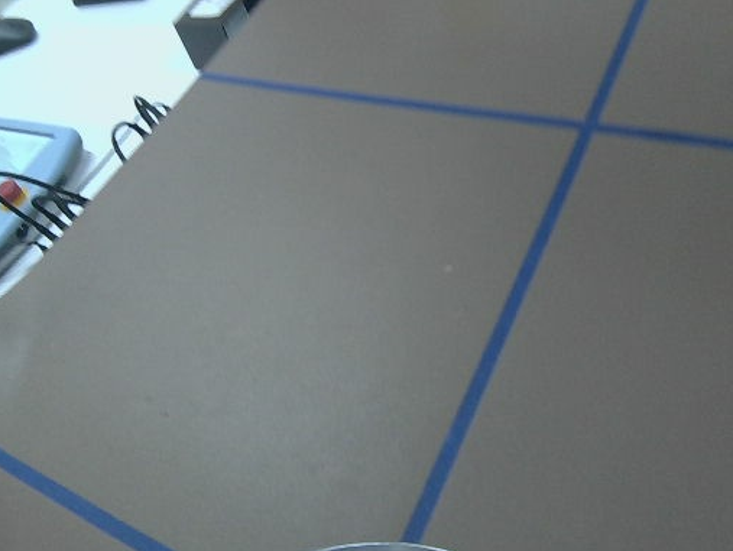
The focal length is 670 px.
**From where this photo was taken, how far away is point (188, 447) in cm? Round it. Write numbers in words.**
forty-three centimetres

**Depth-wise, which is further back, point (722, 51) or point (723, 353)?**
point (722, 51)

**Need depth of point (286, 420) from the camera. (in cm) Round it. Write numbers in words.**
forty-two centimetres

**Estimate how far from the lens point (577, 330) is. (in cm) Round it. Write numbers in words.**
forty-two centimetres

**Estimate how far point (188, 447) lies from point (362, 120) in the physical scene. (in cm) Round it. Write numbers in words.**
thirty-two centimetres

**What depth does the camera see point (362, 120) at in cm? Round it. Write numbers in words.**
fifty-nine centimetres

**How far into the scene is point (33, 509), counting from the camera in cm? Round it. Write numbers in words.**
forty-three centimetres

